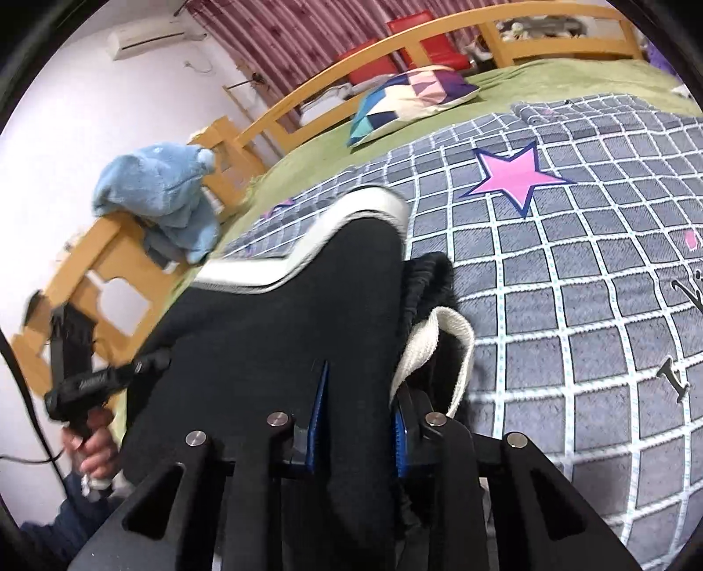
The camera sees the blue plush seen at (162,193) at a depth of 23.2 inches.
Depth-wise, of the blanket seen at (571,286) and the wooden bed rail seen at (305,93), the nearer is the blanket.
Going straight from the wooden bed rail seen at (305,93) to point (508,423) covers 43.9 inches.
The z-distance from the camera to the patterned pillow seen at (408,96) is 20.4 inches.
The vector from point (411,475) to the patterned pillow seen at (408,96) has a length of 28.2 inches.
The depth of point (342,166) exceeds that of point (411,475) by 20.8 inches.
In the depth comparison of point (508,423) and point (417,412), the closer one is point (417,412).
